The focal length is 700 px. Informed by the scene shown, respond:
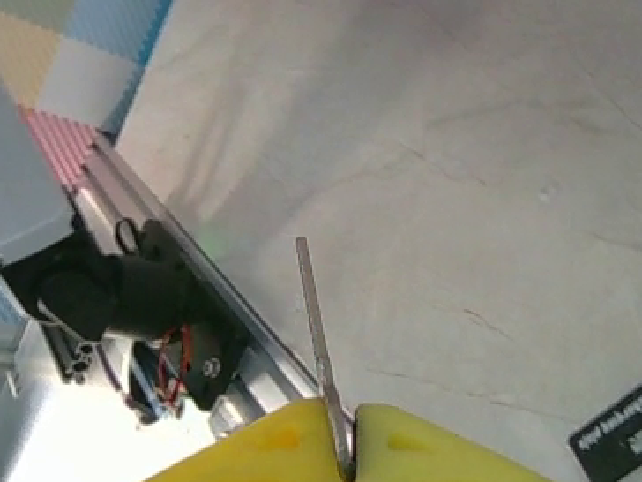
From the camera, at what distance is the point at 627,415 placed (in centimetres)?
26.6

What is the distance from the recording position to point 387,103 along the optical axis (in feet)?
1.41

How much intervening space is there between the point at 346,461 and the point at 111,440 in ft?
1.93

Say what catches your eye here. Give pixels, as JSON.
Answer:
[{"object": "key", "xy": [314, 331]}]

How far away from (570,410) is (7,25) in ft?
2.13

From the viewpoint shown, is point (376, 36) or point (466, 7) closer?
point (466, 7)

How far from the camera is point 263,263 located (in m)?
0.49

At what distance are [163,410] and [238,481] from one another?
1.681ft

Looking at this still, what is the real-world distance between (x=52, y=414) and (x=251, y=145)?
381 mm

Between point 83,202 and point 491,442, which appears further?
point 83,202

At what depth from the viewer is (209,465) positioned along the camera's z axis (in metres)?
0.08

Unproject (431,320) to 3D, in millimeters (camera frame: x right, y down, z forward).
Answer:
(59, 41, 371)

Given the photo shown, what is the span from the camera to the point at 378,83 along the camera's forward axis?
43.8 centimetres

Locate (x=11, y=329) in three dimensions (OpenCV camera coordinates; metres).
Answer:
(-0.369, 0.104, 0.842)

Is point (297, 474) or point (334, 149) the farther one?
point (334, 149)

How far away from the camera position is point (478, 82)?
37.4 cm

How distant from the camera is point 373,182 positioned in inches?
16.75

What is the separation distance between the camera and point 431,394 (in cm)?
36.3
